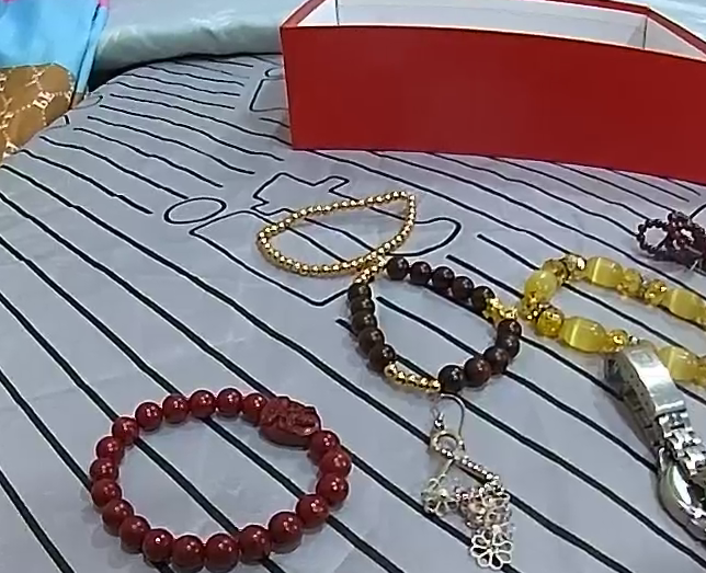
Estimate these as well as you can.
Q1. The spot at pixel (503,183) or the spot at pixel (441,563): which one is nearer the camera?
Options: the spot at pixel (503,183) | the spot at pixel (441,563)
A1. the spot at pixel (441,563)

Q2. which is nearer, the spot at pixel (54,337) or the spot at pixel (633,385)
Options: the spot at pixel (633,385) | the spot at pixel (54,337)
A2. the spot at pixel (633,385)

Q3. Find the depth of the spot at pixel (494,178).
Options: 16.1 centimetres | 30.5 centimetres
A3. 30.5 centimetres

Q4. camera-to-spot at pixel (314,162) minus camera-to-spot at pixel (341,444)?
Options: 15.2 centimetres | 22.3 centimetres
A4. 15.2 centimetres

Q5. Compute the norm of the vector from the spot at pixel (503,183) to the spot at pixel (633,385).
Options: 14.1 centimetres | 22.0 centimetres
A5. 14.1 centimetres

